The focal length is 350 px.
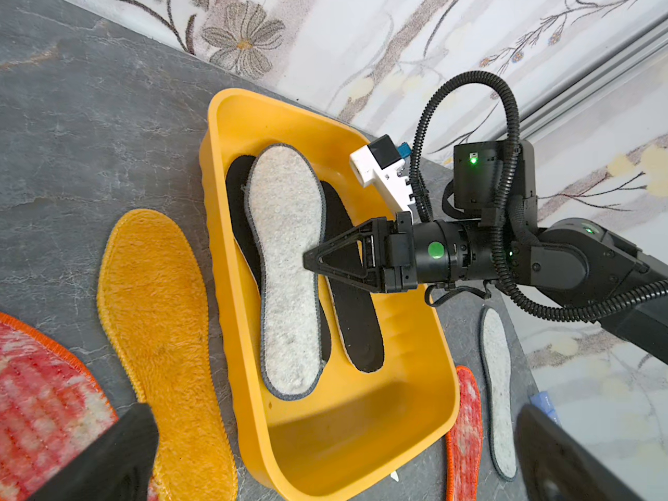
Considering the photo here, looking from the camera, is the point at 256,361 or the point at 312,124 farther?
the point at 312,124

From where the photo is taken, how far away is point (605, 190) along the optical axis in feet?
2.200

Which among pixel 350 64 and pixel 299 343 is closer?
pixel 299 343

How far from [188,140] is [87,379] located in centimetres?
23.2

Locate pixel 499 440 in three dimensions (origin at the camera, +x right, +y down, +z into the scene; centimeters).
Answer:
(23.5, 25.2, 51.1)

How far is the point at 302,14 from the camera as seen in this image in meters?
0.443

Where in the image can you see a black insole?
[237,211]

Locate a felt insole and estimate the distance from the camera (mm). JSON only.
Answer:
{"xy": [288, 270], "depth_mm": 333}

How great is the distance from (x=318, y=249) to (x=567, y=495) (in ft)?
0.882

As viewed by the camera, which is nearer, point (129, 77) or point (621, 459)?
point (129, 77)

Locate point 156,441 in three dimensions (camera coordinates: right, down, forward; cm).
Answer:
(-4.8, 4.9, 10.0)

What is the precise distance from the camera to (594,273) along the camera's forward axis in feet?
0.826

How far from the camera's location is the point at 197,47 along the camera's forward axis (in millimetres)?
445

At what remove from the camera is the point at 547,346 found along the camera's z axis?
70.6 cm

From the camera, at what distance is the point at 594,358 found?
65.3 cm

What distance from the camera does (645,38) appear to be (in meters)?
0.602

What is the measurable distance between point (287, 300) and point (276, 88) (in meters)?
0.346

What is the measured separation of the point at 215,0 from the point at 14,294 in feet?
1.173

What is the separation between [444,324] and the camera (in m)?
0.546
